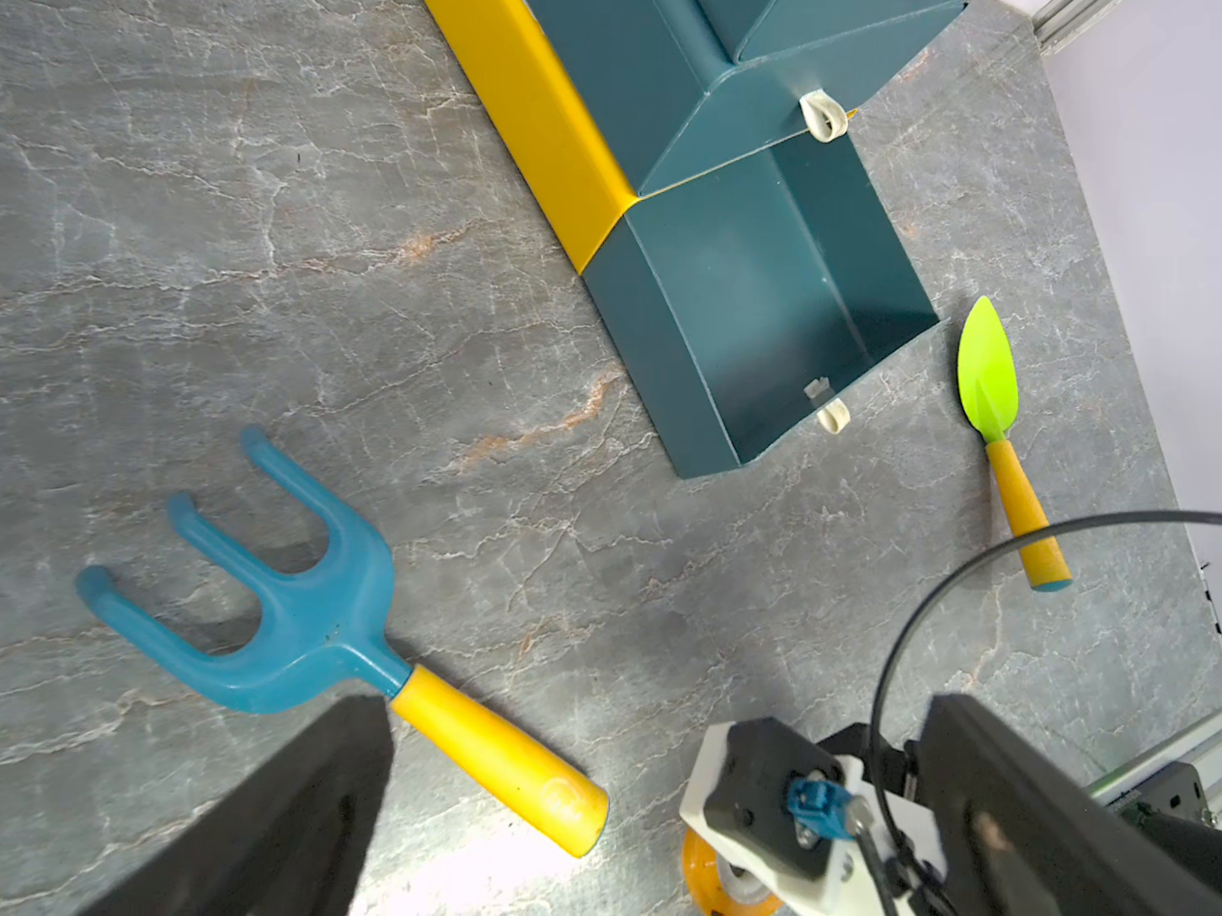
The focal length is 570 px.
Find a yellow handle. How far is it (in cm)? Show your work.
Position in the image: (523, 774)
Endpoints: (405, 685), (601, 833)
Size in pixels = √((601 - 405)² + (833 - 685)²) = 246 px
Real size ≈ 9.8 cm
Depth = focal length × real size / size in pixels = 570 × 9.8 / 246 = 22.7 cm
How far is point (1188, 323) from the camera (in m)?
0.606
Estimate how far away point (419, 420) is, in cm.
26.5
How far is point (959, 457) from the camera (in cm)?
42.3
